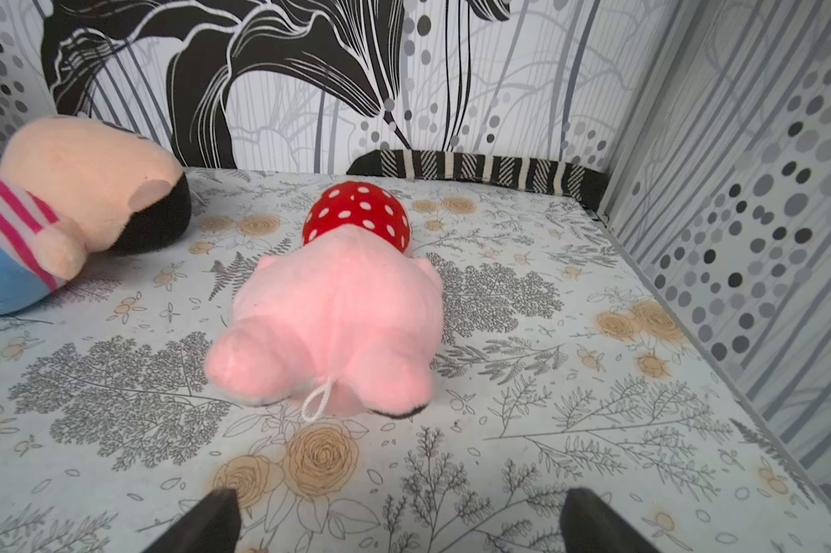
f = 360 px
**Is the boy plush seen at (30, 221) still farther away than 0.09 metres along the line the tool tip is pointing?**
Yes.

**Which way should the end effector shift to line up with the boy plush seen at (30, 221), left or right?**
For alignment with the boy plush seen at (30, 221), the direction of travel is left.

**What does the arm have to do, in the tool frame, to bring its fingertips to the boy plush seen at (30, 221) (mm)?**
The fingertips will meet the boy plush seen at (30, 221) after a gripper-frame move of 241 millimetres left, 29 millimetres up and 166 millimetres forward.

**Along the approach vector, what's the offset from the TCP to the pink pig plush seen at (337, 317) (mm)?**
The along-axis distance from the fingertips to the pink pig plush seen at (337, 317) works out to 75 millimetres.

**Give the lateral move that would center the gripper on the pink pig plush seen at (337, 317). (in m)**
Centering the tool tip on the pink pig plush seen at (337, 317) calls for a sideways translation of 0.029 metres left.

